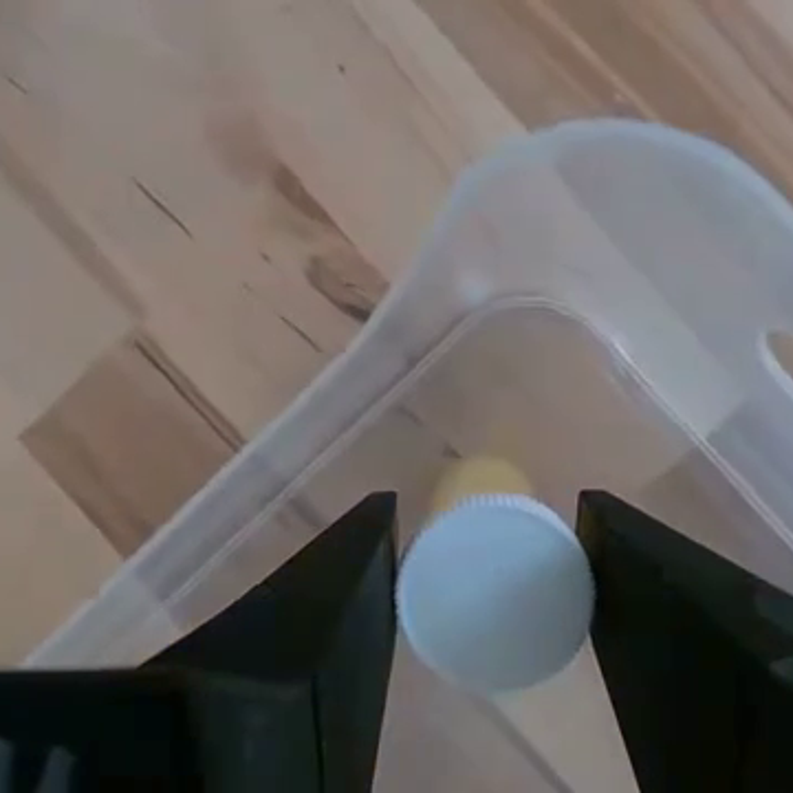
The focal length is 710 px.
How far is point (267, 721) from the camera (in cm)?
4.7
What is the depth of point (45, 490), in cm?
16.5
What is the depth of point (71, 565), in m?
0.167
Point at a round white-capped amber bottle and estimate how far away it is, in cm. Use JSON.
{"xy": [496, 593], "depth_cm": 9.0}
